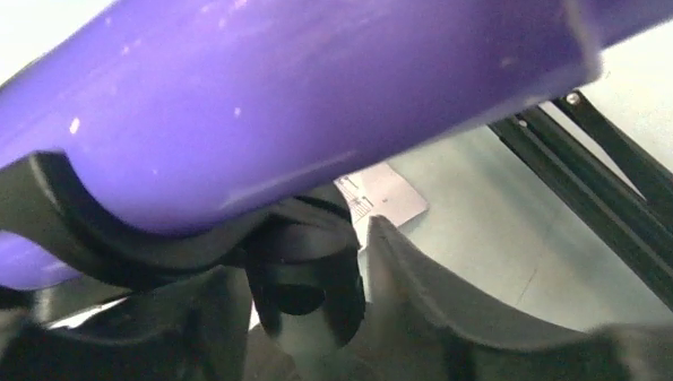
Q: How much is the distance from the clip at [114, 237] to point [613, 166]?
A: 25.8 cm
Q: Tell me the depth offset from point [179, 341] to point [607, 211].
A: 17.6 cm
Q: Please report the distance between the lens and the clip at [114, 237].
A: 6.2 cm
Q: Point [506, 131]: how much farther than point [531, 366]?
A: 22.7 cm
Q: Tell me whether point [613, 166] is closer to the camera than point [145, 199].
A: no
Q: Compute the depth of point [493, 283] in camera coordinates.
A: 26.1 cm
Q: Not the pixel distance, the real one: how far is point [179, 341] from point [145, 199]?
A: 1.9 cm
Q: Distance from point [531, 366] to point [506, 131]?
A: 24.4 cm
